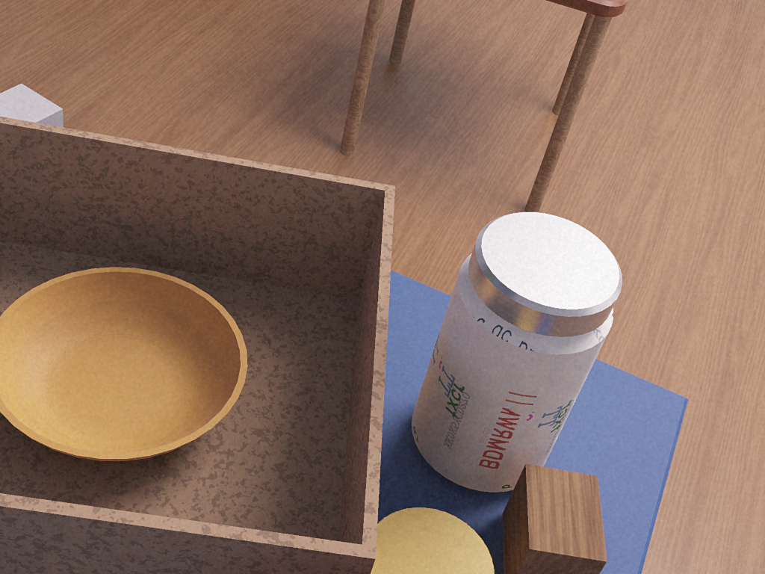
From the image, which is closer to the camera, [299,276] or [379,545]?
[379,545]

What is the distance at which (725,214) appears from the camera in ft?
7.060

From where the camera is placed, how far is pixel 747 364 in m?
1.833

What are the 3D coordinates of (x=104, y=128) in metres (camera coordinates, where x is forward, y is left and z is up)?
(1.972, 0.524, 0.299)

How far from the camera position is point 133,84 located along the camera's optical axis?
2.090 m

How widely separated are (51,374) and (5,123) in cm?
11.5

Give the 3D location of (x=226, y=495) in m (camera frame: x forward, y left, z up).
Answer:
(0.435, 0.065, -0.087)

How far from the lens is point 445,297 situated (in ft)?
1.811

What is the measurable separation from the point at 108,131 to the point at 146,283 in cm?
156.4

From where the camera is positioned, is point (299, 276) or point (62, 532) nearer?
point (62, 532)

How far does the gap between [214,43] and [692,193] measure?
1.061m

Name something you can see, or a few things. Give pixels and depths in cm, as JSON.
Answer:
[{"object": "jar", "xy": [514, 348], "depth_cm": 39.8}]

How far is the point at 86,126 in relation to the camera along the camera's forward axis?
1.965 metres

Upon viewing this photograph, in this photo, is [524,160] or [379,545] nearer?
[379,545]

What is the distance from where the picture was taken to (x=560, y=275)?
1.314 ft

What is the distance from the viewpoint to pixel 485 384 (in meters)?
0.416

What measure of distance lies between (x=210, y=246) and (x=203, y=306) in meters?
0.043

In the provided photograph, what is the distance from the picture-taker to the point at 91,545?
34.5 centimetres
